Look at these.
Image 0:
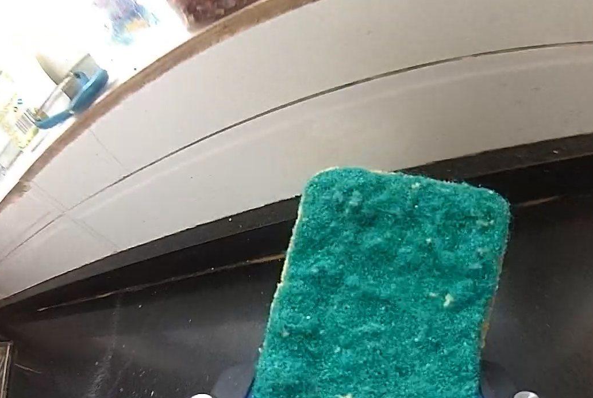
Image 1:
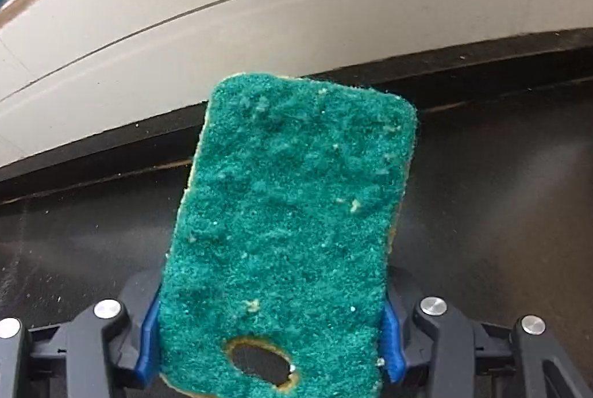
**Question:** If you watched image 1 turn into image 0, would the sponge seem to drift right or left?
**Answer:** right

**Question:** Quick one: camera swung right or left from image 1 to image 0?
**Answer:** left

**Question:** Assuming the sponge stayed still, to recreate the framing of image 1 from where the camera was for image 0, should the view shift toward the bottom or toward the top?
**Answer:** toward the bottom

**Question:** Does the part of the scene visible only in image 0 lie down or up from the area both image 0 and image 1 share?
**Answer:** up

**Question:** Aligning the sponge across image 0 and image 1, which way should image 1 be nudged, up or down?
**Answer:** down

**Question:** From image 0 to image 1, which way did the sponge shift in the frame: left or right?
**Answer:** left

